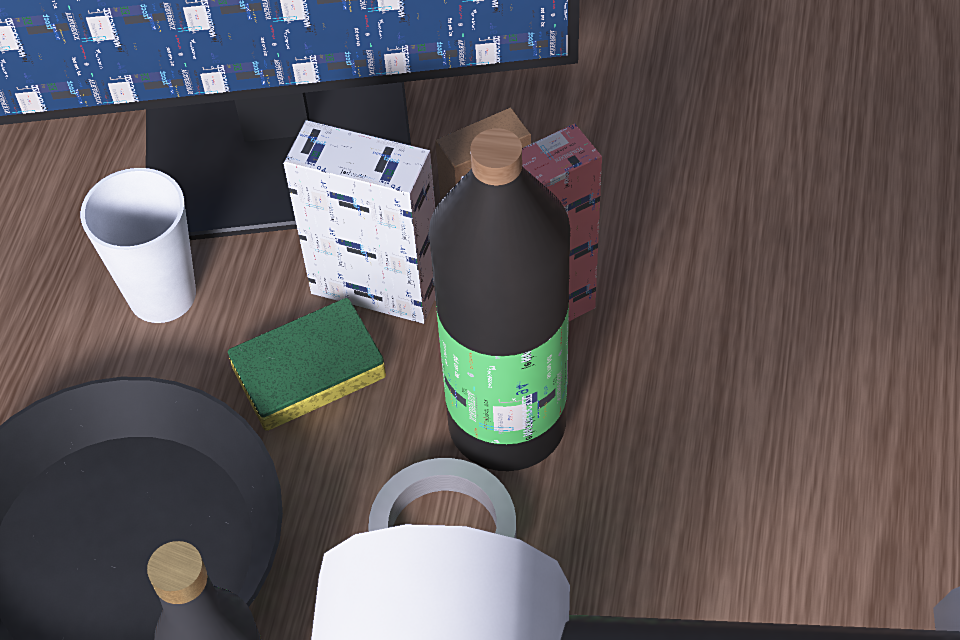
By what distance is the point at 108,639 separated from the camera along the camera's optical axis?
110.3 centimetres

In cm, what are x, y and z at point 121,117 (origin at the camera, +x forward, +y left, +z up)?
(137.3, 30.6, 17.3)

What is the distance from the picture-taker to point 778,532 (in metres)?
1.135

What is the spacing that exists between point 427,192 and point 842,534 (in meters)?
0.380

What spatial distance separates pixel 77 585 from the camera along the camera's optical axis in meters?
1.127

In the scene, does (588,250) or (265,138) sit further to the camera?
(265,138)

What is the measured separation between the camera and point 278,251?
1.288m

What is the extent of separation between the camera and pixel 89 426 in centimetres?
118.3

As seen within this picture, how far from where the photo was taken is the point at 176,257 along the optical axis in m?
1.193

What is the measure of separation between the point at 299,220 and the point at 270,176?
14.8 centimetres

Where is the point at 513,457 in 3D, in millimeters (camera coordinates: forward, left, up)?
(1154, -24, -98)

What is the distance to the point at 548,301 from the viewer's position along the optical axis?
3.314ft

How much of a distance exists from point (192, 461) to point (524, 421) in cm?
25.2

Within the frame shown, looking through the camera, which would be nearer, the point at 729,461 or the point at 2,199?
the point at 729,461

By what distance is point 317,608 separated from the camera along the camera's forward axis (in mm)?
598

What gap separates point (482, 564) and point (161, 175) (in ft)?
2.257

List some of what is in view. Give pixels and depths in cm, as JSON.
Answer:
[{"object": "cup", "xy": [138, 220], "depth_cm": 123.4}, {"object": "box", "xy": [364, 219], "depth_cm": 115.4}]
